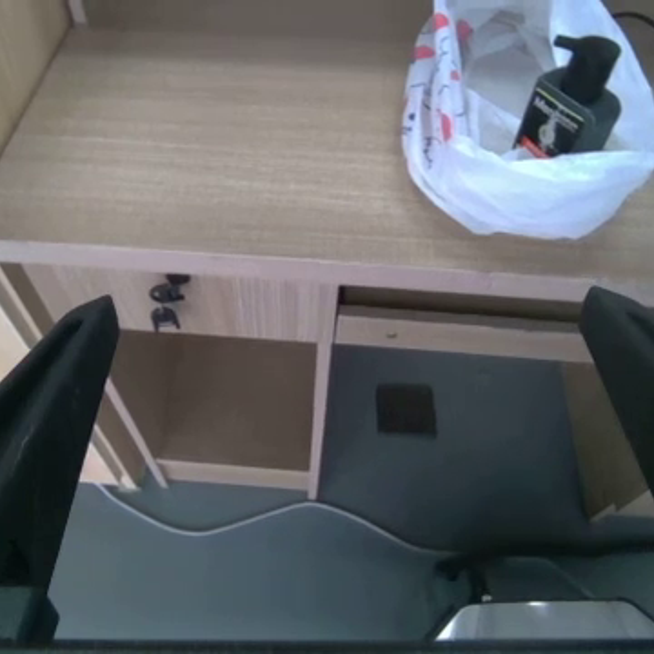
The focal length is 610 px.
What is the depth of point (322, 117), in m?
0.568
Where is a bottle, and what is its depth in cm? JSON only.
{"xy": [574, 108], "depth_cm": 43.6}
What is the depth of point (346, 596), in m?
0.974
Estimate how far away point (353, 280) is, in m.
0.485
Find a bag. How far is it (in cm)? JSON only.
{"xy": [505, 191], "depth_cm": 43.3}
